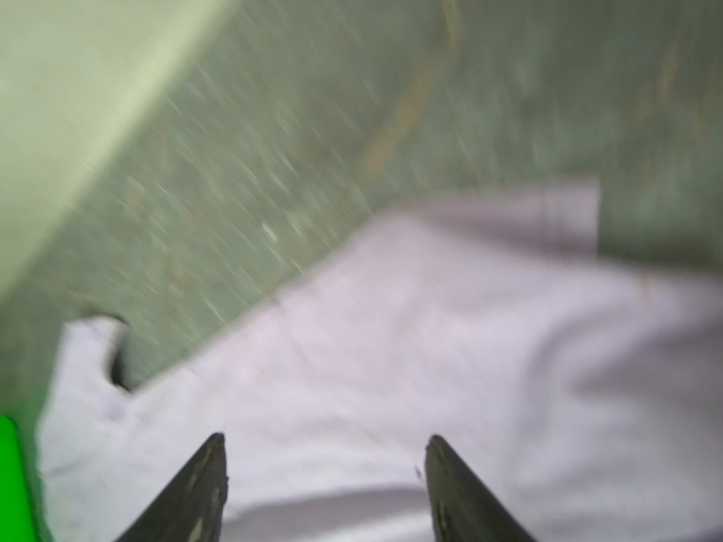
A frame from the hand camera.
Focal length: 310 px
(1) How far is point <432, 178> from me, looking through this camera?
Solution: 7.1 inches from the camera.
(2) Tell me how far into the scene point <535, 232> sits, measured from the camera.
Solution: Approximately 6.5 inches.
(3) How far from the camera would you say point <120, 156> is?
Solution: It's about 10.9 inches away.
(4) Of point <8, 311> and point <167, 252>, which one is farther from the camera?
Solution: Probably point <8, 311>.
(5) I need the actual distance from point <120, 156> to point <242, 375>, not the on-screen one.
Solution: About 9.2 inches apart.
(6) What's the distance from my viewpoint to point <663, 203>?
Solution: About 5.9 inches from the camera.
